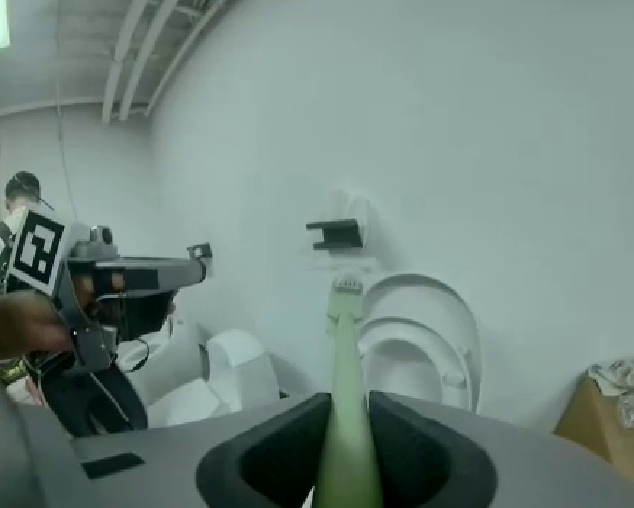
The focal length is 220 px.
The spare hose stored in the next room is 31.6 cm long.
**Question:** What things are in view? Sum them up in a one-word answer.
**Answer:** Fixtures

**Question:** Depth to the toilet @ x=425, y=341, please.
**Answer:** About 19 inches from the camera.

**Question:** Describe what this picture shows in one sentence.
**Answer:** A gripper holds a long wand up toward a pale wall with a small dark bracket on it, with a raised toilet seat below and another hand-held gripper at the left.

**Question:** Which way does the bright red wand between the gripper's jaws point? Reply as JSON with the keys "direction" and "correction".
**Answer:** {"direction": "up and away from the camera", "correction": "The wand is pale green, not bright red."}

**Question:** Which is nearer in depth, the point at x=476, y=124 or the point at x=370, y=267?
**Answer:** The point at x=476, y=124, it seems.

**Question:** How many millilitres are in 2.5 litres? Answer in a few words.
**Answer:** 2500 millilitres

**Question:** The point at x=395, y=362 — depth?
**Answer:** About 23 inches.

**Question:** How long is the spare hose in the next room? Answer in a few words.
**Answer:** 31.6 cm

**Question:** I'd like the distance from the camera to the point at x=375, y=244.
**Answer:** Its depth is about 30 inches.

